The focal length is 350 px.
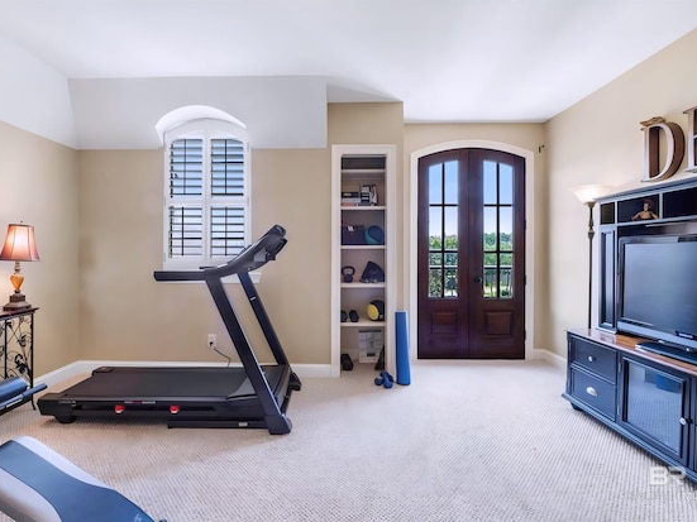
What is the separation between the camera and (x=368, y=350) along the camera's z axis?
3834 millimetres

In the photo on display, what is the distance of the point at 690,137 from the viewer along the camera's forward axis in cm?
251

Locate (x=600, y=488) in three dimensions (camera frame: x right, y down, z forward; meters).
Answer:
(1.34, 1.21, 1.96)

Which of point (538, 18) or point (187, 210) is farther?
point (187, 210)

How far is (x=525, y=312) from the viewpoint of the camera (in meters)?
4.16

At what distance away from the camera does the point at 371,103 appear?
352 cm

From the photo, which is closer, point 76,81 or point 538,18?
point 538,18

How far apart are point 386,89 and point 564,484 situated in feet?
10.5

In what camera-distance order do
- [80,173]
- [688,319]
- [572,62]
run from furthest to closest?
[80,173]
[572,62]
[688,319]

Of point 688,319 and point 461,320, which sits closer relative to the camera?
point 688,319

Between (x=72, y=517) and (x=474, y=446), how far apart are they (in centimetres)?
214

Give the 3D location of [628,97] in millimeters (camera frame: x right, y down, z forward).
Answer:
(2330, -1368, 3081)

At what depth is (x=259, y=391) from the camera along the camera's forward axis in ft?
7.79

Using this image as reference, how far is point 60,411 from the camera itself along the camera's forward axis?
94.2 inches

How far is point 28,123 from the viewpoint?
2.79 m

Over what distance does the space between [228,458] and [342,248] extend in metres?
2.14

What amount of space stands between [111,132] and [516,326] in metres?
4.78

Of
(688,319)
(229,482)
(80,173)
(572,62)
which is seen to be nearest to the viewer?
(229,482)

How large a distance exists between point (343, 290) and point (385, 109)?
6.24 feet

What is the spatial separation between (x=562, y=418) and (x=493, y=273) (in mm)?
1758

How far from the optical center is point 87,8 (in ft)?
7.05

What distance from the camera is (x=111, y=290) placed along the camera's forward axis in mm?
3449

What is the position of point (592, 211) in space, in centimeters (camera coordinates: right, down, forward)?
(228, -46, 343)
